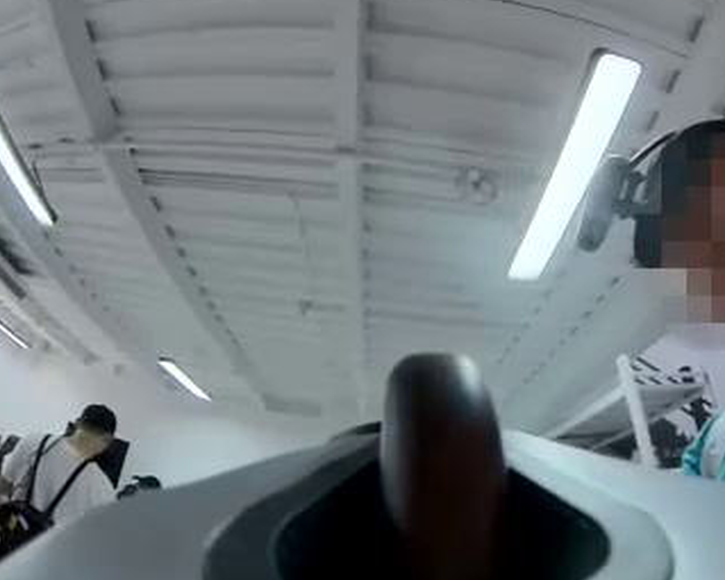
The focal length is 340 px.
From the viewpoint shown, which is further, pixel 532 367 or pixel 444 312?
pixel 532 367

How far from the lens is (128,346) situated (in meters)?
4.155

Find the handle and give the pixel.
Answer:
[444, 456]

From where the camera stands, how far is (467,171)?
1364 millimetres

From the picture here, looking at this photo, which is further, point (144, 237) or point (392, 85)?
point (144, 237)

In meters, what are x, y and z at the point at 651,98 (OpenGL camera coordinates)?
(1.376, 0.930, -1.150)

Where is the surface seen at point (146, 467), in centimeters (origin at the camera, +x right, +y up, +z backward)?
(-292.8, -236.3, -406.8)

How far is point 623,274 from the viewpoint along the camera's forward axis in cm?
208.3

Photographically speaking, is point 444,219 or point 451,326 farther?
point 451,326

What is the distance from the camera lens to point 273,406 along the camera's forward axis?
191.33 inches

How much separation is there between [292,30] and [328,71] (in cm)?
24.6

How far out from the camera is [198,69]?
1.471 metres

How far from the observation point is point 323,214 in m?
2.155

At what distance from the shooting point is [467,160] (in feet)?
5.483

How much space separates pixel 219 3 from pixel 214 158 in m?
0.875

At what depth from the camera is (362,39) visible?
119.7cm

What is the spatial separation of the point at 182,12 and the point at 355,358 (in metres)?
2.960

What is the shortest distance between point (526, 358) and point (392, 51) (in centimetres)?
305.9
